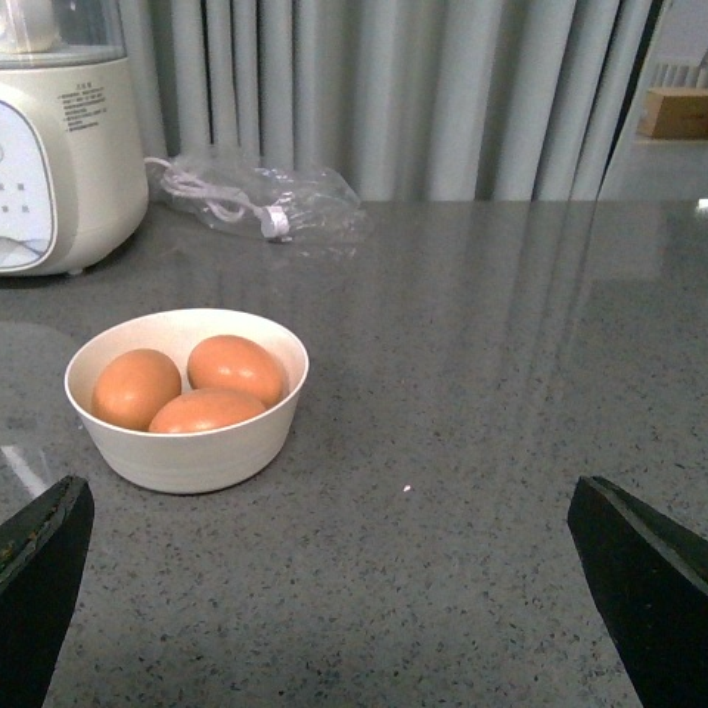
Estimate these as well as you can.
1. Teleop check — nudging the hand 400 mm forward, would it still be short of the egg located at x=233, y=362?
no
2. How far in front of the tool tip does the white bowl located at x=177, y=463 sit along the gripper's axis, ignoring sideways offset? (Unit: mm)
117 mm
3. Looking at the image, how far left or right of the fingertips is the white bowl located at x=177, y=463? (Unit: mm)
left 48 mm
